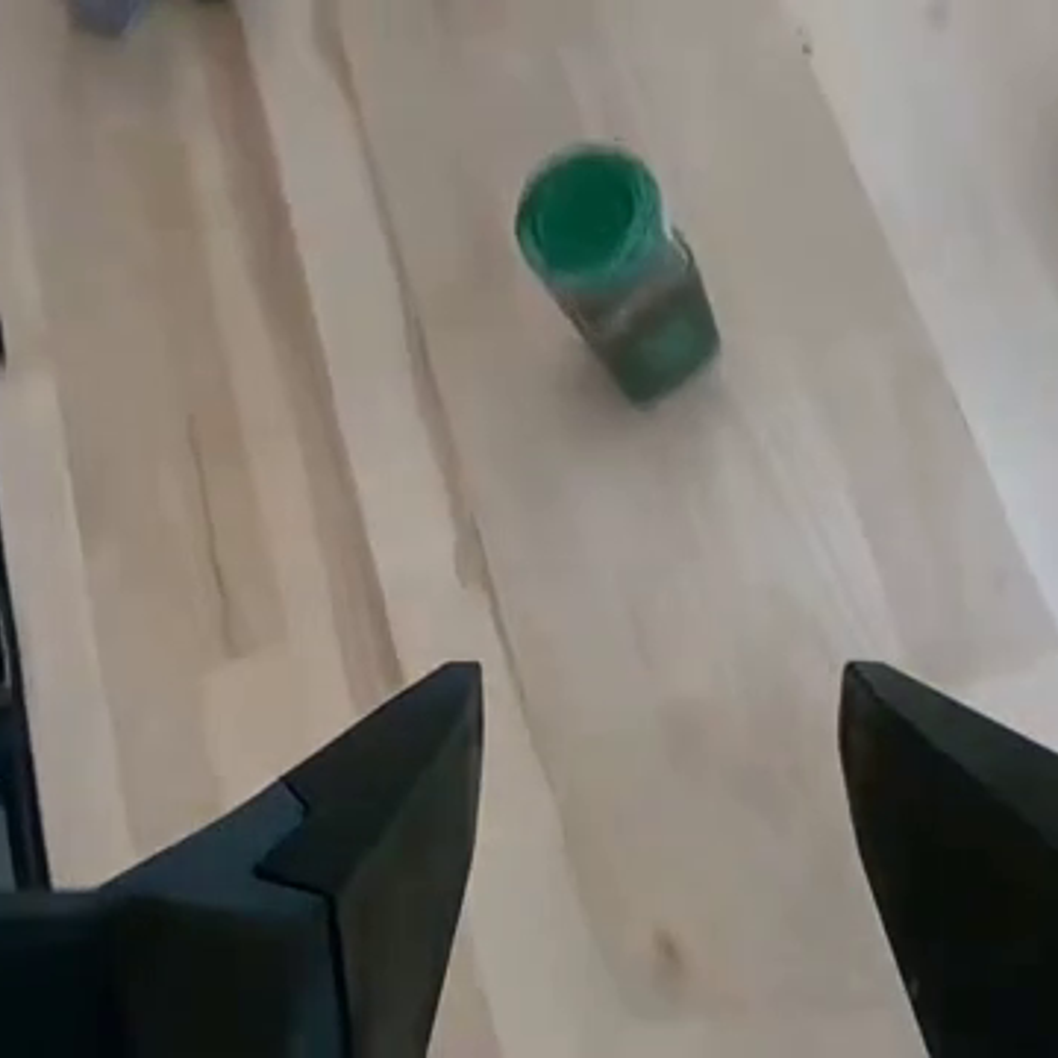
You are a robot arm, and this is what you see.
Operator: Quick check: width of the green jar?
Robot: Approx. 39mm
